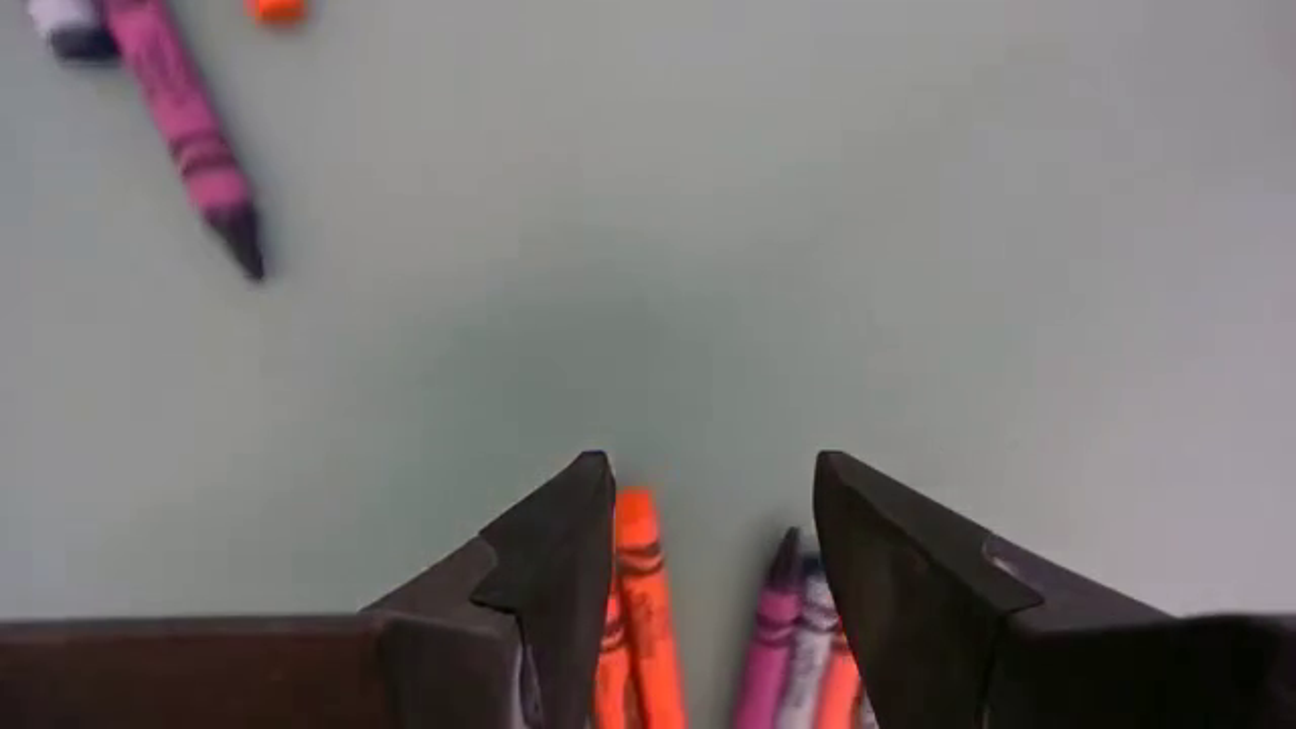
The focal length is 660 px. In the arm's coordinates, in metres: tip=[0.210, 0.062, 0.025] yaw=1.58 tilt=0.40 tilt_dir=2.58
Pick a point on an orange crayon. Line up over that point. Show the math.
Orange crayon: at (640, 563)
Where the gripper would land: (653, 447)
Error right in the image ≈ -0.004 m
Error up in the image ≈ -0.026 m
Image right, in the arm's axes = (cos(yaw), sin(yaw)) = (cos(1.58), sin(1.58)) = (-0.009, 1.000)
Image up, in the arm's axes = (-sin(yaw), cos(yaw)) = (-1.000, -0.009)
Move = error right × image right + error up × image up = -0.004 × (-0.009, 1.000) + (-0.026) × (-1.000, -0.009) = (0.026, -0.004) m
Goal = tip + move = (0.210, 0.062) + (0.026, -0.004) = (0.236, 0.058) m
Distance to move = √(0.026² + (-0.004)²) = 0.026 m
Already lined up (within 0.02 m)? 0.026 ≥ 0.02, so no
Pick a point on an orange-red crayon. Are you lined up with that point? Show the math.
Orange-red crayon: at (614, 687)
Where the gripper would land: (653, 447)
Error right in the image ≈ -0.010 m
Error up in the image ≈ -0.055 m
Image right, in the arm's axes = (cos(yaw), sin(yaw)) = (cos(1.58), sin(1.58)) = (-0.009, 1.000)
Image up, in the arm's axes = (-sin(yaw), cos(yaw)) = (-1.000, -0.009)
Move = error right × image right + error up × image up = -0.010 × (-0.009, 1.000) + (-0.055) × (-1.000, -0.009) = (0.055, -0.010) m
Goal = tip + move = (0.210, 0.062) + (0.055, -0.010) = (0.265, 0.052) m
Distance to move = √(0.055² + (-0.010)²) = 0.056 m
Lined up (within 0.02 m)? 0.056 ≥ 0.02, so no
